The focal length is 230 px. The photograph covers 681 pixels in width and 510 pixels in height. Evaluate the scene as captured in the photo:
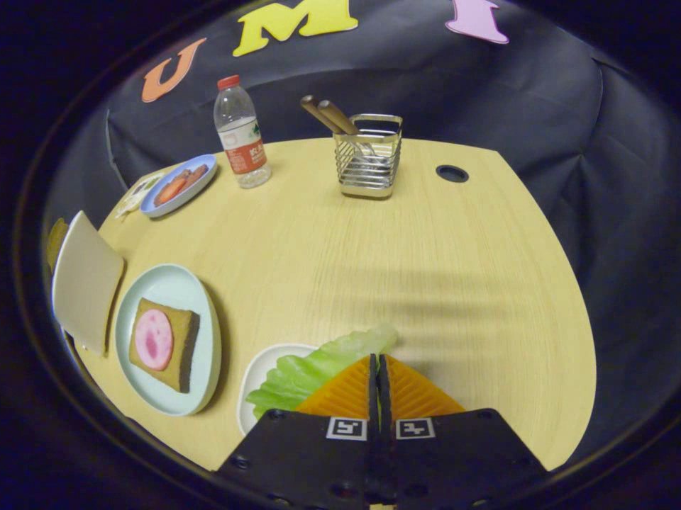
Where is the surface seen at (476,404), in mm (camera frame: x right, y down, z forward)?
(103, 144, 121)

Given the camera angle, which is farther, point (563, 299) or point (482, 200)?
point (482, 200)

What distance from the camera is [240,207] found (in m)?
0.328

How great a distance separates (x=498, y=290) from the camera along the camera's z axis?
191mm

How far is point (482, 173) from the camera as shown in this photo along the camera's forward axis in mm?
328

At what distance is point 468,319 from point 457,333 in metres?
0.021

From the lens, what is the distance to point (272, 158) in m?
0.424

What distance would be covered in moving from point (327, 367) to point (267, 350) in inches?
2.38

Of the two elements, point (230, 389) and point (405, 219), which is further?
point (405, 219)

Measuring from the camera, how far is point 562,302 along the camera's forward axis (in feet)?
0.533

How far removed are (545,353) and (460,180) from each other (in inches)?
12.38

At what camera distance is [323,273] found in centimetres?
23.1

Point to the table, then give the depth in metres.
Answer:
(418, 268), 0.223 metres

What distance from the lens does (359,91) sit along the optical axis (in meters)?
0.434

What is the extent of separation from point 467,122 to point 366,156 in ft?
1.432

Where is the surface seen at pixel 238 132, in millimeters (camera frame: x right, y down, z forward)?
(-160, -202, 262)

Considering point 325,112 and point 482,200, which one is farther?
point 482,200

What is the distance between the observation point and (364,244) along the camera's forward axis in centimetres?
25.3
